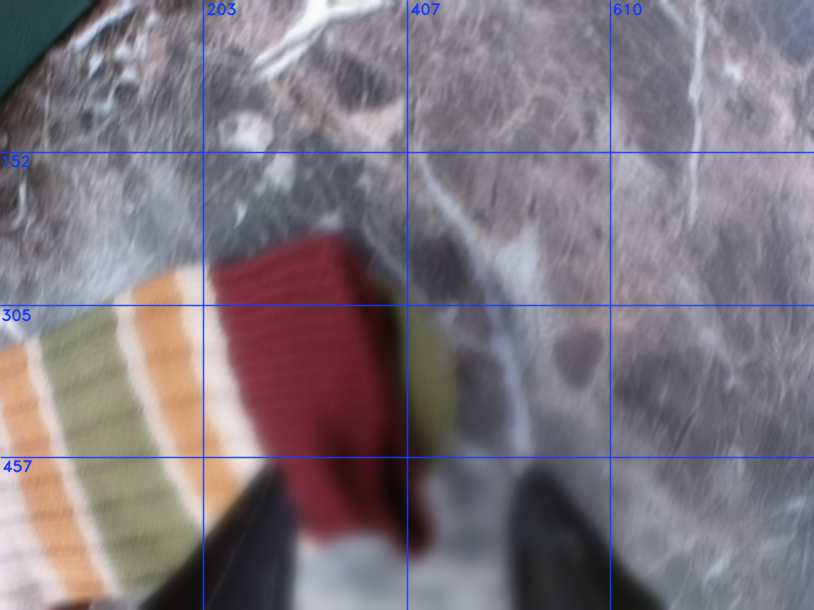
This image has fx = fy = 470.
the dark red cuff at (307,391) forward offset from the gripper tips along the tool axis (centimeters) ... 2
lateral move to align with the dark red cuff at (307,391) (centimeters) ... left: 2
